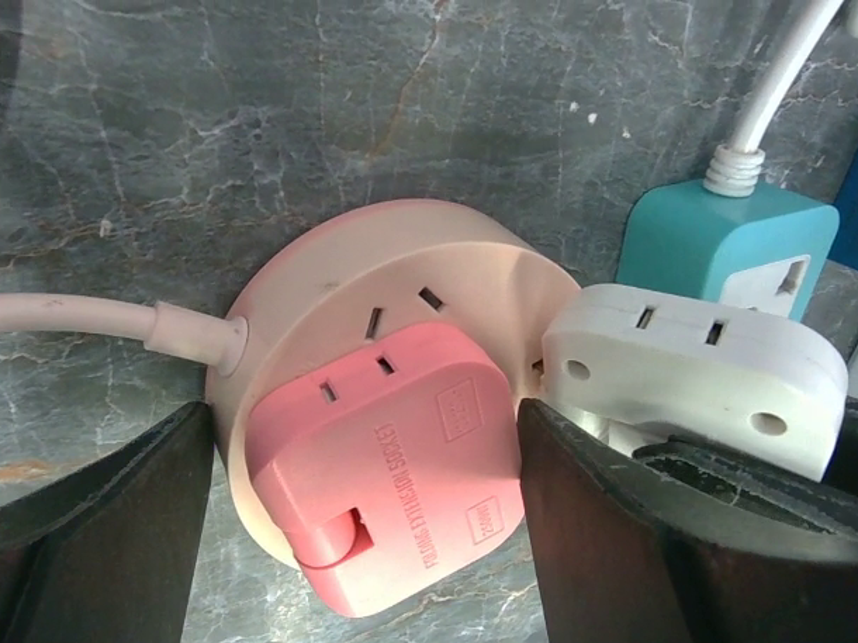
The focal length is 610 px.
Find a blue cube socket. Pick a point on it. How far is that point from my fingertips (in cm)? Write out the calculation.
Where the fingertips would meet: pixel (362, 416), depth ≈ 14.9 cm
Blue cube socket: pixel (702, 235), depth ≈ 16.0 cm
Forward = object depth - fingertip depth = 16.0 - 14.9 = 1.1 cm
Right of the fingertips ≈ 9.0 cm
Down from the fingertips ≈ -4.6 cm
Distance = sqrt(forward^2 + right^2 + down^2) = sqrt(1.1^2 + 9.0^2 + (-4.6)^2) = 10.2 cm
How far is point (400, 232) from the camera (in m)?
0.129
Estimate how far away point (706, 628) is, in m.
0.065
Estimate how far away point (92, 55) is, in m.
0.109
